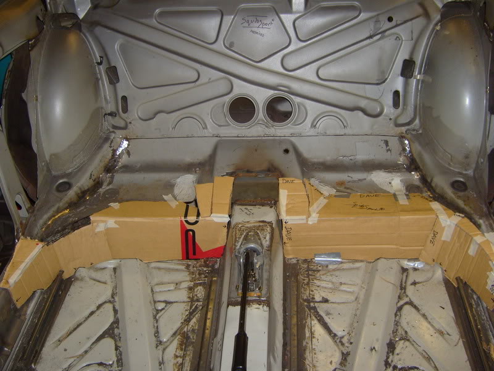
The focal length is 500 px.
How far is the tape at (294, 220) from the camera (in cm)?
139.9
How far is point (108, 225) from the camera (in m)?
1.411
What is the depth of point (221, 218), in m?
1.392
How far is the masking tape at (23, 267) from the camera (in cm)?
128.5
